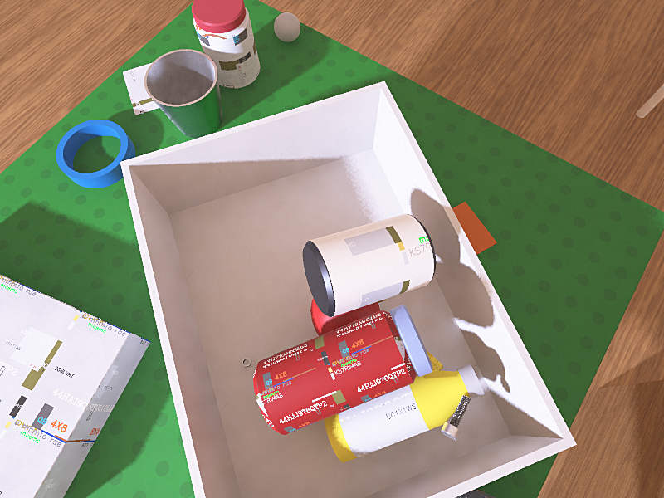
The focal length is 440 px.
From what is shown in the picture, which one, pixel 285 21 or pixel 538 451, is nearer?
pixel 538 451

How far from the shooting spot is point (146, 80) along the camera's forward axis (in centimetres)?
54.8

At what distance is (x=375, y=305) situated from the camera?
45.5 centimetres

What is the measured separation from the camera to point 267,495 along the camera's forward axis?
44.9 centimetres

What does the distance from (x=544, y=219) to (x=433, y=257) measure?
0.242m

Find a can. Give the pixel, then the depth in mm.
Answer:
(368,264), 386 mm

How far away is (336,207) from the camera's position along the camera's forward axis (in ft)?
1.867

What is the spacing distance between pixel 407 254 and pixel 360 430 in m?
0.168

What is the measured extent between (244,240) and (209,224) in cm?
5.1

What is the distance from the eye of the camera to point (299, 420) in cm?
36.3

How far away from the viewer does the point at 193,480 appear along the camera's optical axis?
350 mm

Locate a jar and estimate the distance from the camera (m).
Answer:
(340, 370), 0.355 m

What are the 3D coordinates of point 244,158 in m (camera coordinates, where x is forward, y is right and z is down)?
(0.520, -0.103, -0.106)

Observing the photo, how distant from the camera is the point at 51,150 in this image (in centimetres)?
61.0

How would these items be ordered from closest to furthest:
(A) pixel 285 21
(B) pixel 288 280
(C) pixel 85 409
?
(C) pixel 85 409, (B) pixel 288 280, (A) pixel 285 21

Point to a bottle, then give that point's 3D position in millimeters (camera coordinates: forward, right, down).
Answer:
(401,412), at (402, 63, 150)

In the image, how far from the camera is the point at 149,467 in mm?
462

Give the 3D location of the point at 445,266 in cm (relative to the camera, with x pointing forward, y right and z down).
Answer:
(48.6, 12.5, 1.9)

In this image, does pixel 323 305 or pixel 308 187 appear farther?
pixel 308 187

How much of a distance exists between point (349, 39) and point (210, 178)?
1.282m

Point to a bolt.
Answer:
(456, 417)
